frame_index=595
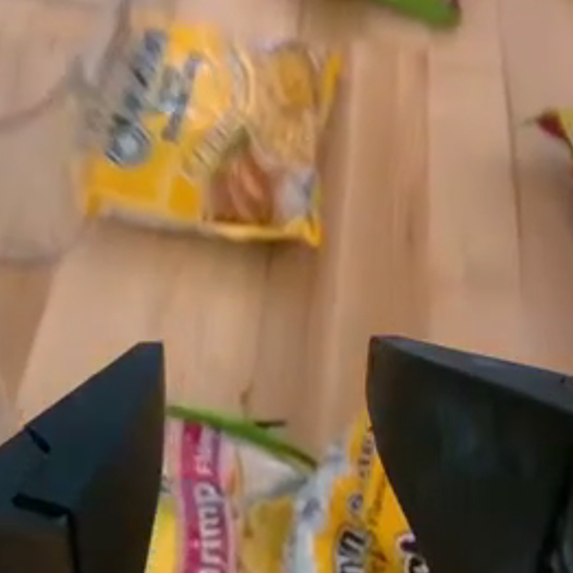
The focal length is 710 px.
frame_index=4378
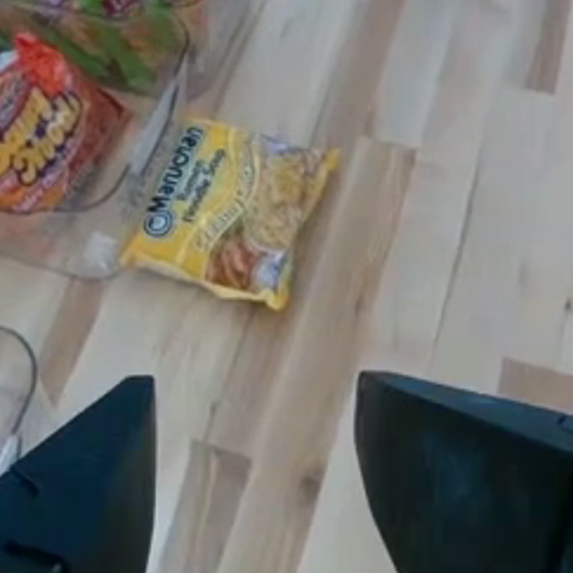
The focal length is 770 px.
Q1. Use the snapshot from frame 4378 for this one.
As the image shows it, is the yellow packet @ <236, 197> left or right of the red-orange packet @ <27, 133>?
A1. right

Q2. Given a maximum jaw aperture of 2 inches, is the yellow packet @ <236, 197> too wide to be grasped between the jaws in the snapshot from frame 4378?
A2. Yep.

